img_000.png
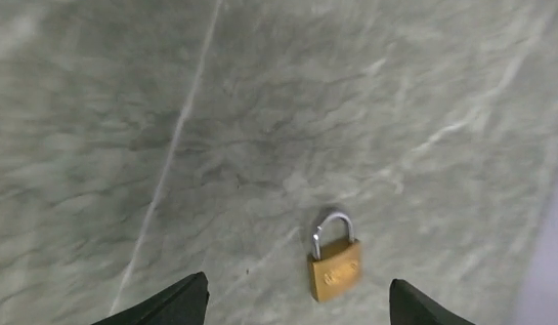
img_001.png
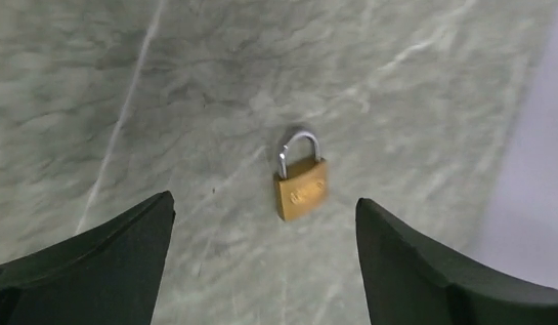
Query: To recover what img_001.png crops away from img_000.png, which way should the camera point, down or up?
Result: Up
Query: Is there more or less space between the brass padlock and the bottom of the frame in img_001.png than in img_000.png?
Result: More
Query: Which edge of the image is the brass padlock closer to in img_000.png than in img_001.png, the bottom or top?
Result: Bottom
